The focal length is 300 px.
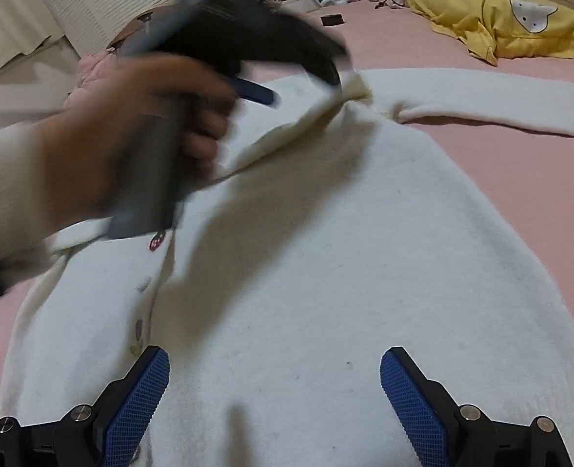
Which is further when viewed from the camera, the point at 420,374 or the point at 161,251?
the point at 161,251

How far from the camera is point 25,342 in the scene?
23.5 cm

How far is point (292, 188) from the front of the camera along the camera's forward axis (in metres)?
0.241

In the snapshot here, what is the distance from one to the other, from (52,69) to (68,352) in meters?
1.858

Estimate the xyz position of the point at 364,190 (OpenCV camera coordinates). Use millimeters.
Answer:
(54, -30, 204)

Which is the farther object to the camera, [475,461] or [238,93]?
[238,93]

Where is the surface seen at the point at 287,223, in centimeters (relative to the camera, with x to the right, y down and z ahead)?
(0.1, -0.7, 21.5)

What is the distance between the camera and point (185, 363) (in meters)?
0.164

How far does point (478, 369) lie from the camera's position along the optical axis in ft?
0.341

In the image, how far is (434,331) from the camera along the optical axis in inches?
4.93

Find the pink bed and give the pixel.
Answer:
(567,197)

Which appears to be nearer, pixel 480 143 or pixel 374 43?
pixel 480 143

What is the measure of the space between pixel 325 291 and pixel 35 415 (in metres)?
0.295

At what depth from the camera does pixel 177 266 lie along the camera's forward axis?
22.9 centimetres

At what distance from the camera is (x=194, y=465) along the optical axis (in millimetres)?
114

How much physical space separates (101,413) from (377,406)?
0.361 ft

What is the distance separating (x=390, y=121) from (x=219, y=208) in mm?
166

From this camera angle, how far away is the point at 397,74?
0.337 m
